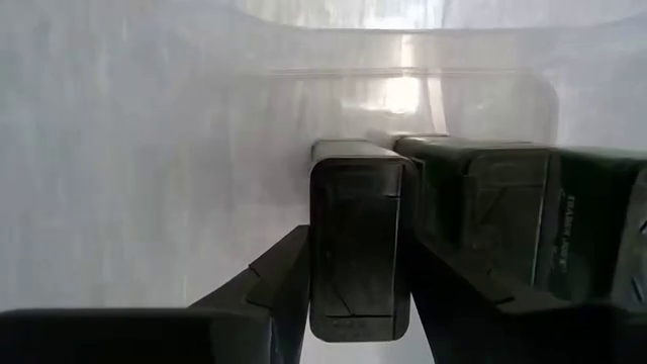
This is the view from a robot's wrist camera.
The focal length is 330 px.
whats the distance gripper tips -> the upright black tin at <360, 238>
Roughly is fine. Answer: Measured at the fingertips, my distance to the upright black tin at <360, 238> is 13 millimetres.
